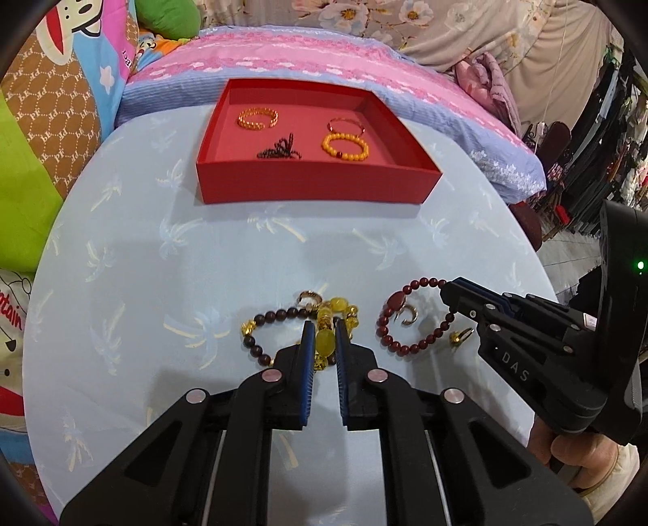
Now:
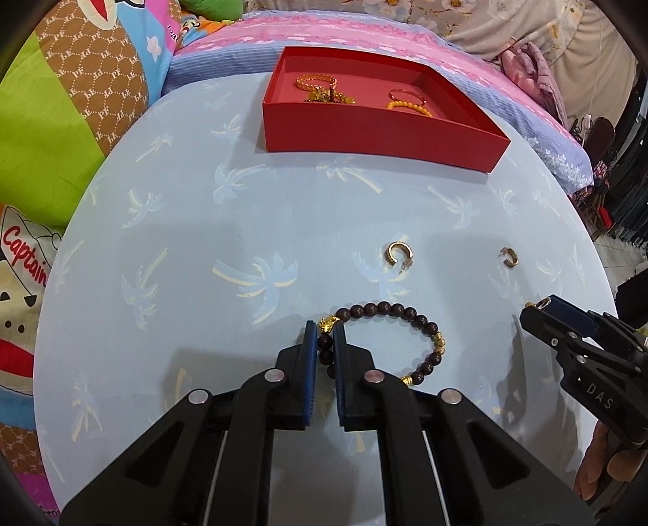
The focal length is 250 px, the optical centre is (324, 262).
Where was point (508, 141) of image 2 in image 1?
[440, 173]
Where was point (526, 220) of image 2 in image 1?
[457, 248]
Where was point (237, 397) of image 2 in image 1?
on the gripper
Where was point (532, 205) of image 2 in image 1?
[467, 231]
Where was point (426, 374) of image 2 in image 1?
hidden
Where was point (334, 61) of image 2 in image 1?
[277, 91]
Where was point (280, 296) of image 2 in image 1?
[218, 345]
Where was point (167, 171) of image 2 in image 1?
[119, 224]
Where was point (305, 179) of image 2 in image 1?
[238, 232]
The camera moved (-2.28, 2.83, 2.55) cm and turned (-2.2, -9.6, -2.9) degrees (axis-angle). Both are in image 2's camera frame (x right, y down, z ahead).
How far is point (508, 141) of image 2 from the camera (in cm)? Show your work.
In image 1: (440, 173)
Lens distortion: too large to triangulate
Depth by eye: about 17.8 cm
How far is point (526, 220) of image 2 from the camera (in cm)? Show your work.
In image 1: (457, 248)
Lens distortion: too large to triangulate
Depth by eye: about 19.6 cm
